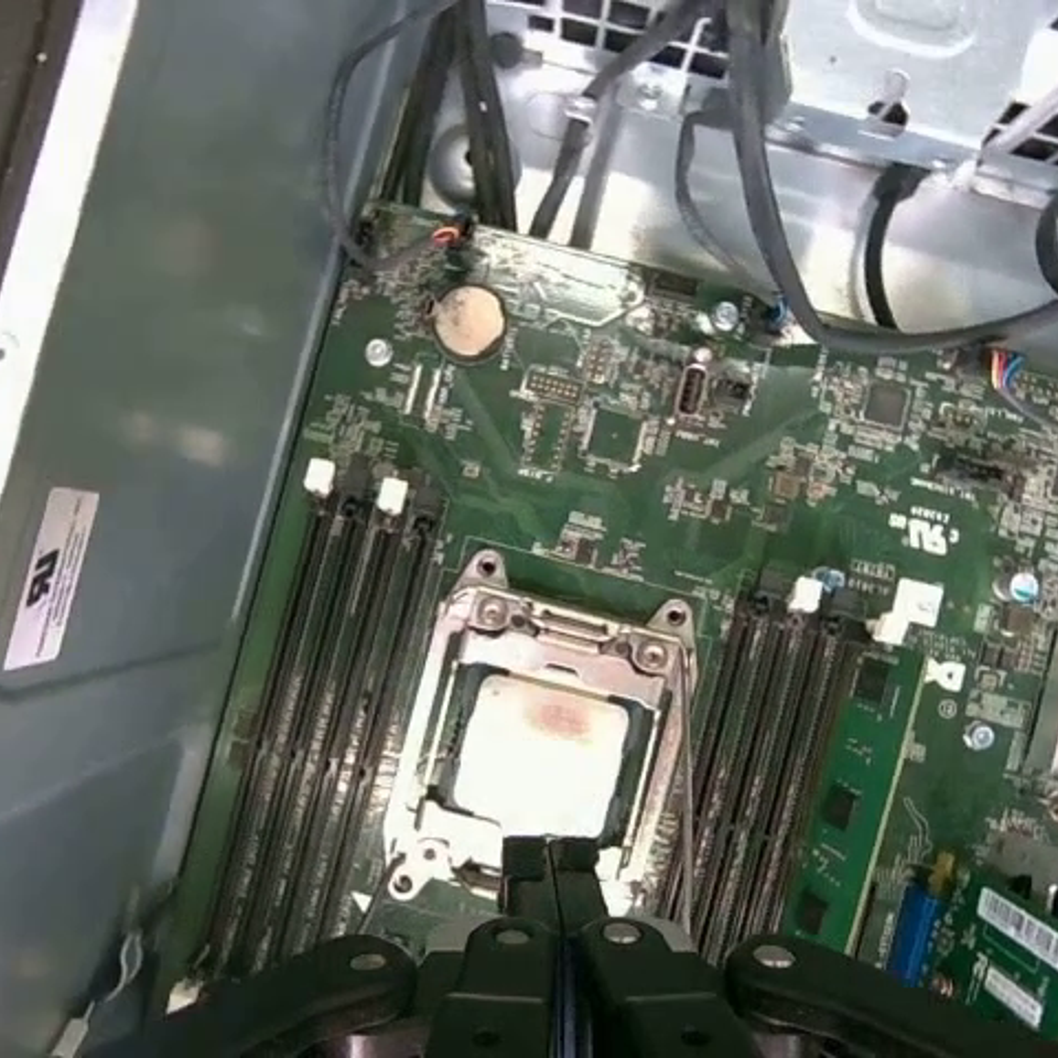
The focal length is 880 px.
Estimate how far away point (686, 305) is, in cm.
25.3
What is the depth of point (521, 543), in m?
0.252
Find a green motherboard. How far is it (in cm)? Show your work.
Location: (880, 549)
Edge pixels: (689, 920), (694, 283)
Apparent size = √((694 − 689)² + (920 − 283)²) = 637 px
True size ≈ 18.0 cm
Depth = focal length × true size / apparent size = 880 × 18.0 / 637 = 24.9 cm
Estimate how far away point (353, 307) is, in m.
0.254
